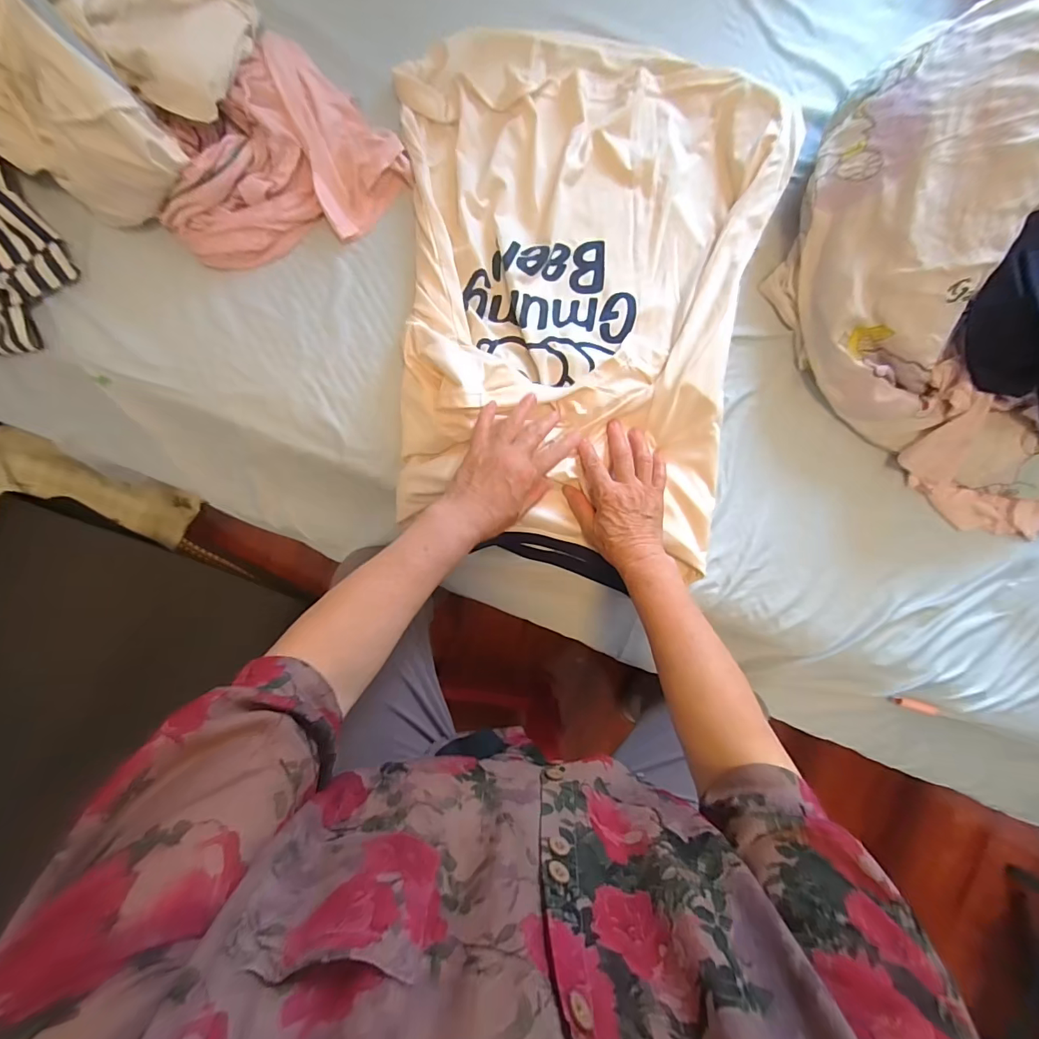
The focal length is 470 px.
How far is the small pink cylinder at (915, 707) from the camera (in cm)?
62.4
